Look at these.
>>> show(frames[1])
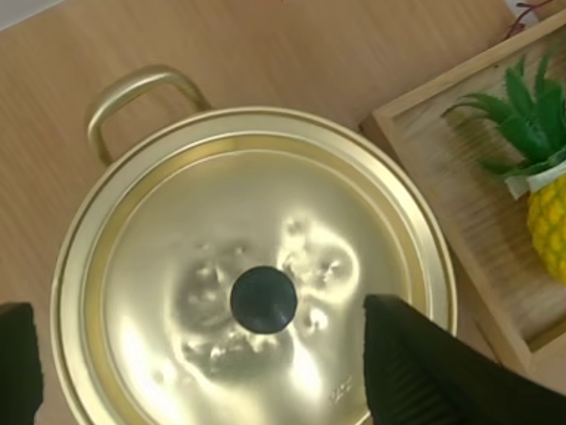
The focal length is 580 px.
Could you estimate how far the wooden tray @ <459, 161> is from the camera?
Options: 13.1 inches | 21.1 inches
13.1 inches
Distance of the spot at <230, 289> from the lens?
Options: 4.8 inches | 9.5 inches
9.5 inches
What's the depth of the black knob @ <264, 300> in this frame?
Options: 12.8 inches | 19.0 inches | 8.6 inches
8.6 inches
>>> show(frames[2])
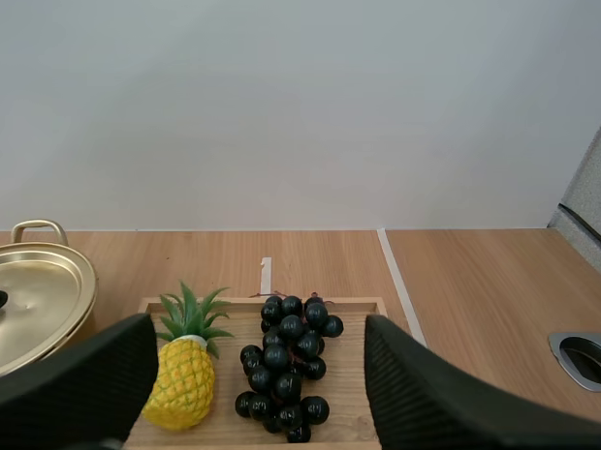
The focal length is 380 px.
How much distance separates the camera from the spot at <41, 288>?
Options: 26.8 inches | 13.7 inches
13.7 inches
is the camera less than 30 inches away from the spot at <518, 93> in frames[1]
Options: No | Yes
Yes
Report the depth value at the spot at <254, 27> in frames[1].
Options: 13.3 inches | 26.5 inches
13.3 inches
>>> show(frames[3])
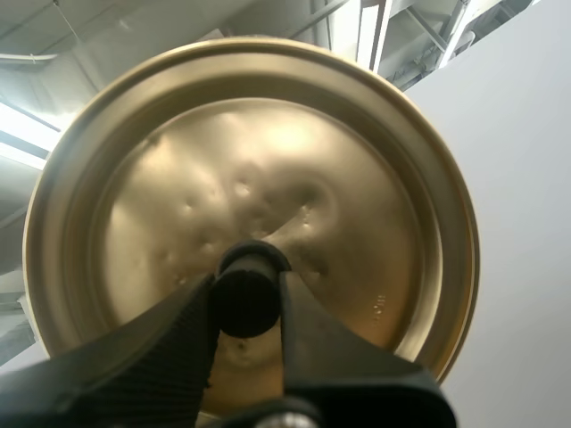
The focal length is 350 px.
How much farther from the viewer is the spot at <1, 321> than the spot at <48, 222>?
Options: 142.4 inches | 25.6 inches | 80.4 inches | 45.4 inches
80.4 inches
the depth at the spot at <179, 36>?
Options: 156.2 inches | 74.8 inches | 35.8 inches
74.8 inches
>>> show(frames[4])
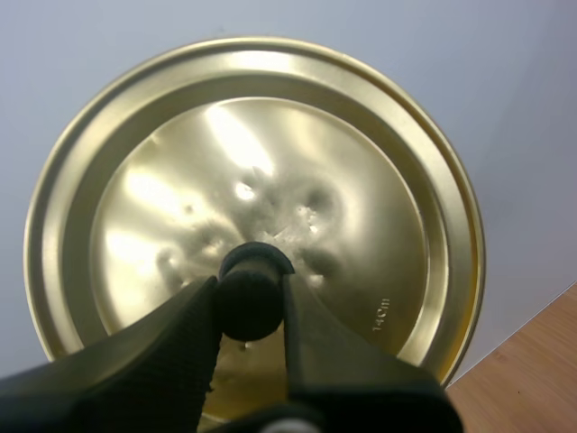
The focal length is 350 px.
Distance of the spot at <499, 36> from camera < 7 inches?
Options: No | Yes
No
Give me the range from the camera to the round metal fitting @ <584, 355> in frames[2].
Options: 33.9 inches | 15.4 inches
15.4 inches
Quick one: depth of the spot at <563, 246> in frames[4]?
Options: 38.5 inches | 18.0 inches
18.0 inches
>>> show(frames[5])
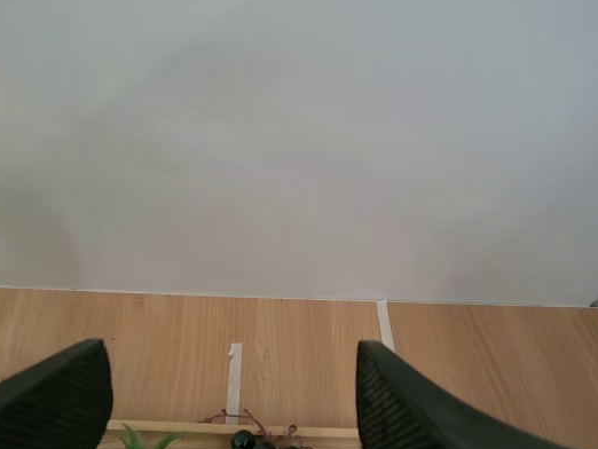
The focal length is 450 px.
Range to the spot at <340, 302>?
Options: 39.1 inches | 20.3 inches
20.3 inches
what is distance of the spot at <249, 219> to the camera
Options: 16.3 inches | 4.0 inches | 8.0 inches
16.3 inches
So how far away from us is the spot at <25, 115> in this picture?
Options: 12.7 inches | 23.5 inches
12.7 inches
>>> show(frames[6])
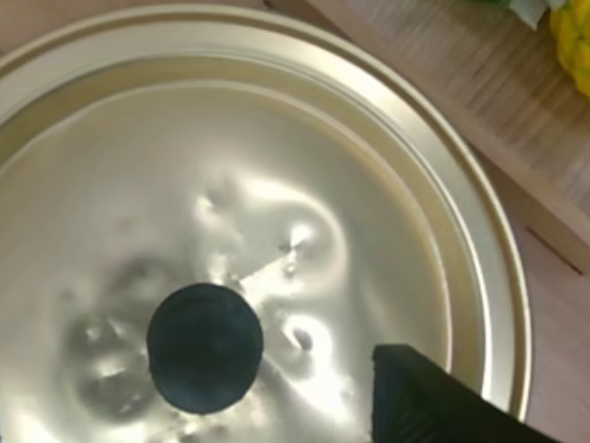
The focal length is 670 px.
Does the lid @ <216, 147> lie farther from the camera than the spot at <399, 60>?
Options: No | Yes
No
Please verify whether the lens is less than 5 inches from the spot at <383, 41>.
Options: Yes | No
No
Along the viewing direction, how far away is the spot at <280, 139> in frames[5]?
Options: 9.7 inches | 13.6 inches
13.6 inches
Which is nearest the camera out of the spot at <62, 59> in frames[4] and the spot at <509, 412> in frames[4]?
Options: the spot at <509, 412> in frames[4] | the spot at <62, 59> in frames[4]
the spot at <62, 59> in frames[4]
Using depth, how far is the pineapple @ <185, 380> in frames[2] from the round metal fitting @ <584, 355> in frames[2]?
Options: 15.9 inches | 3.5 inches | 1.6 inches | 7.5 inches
15.9 inches
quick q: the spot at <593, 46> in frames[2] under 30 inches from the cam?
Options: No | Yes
Yes
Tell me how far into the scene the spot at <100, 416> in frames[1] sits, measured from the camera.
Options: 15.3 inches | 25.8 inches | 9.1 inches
9.1 inches
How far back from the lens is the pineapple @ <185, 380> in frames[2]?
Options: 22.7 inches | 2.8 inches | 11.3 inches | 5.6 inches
11.3 inches
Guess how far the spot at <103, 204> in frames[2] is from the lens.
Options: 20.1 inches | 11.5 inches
20.1 inches
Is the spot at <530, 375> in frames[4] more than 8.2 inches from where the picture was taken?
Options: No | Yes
Yes
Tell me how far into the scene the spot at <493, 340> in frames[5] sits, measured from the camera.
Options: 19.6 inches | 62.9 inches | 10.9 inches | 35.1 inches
19.6 inches
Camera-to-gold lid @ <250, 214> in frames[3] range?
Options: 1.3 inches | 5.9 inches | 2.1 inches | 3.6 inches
5.9 inches
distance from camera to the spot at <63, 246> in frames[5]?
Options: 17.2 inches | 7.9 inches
17.2 inches
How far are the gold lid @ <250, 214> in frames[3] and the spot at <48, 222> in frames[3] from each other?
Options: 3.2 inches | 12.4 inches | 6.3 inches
3.2 inches
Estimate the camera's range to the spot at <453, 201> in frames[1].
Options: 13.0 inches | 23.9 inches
13.0 inches
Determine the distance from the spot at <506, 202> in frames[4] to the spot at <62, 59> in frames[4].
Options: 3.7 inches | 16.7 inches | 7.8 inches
16.7 inches
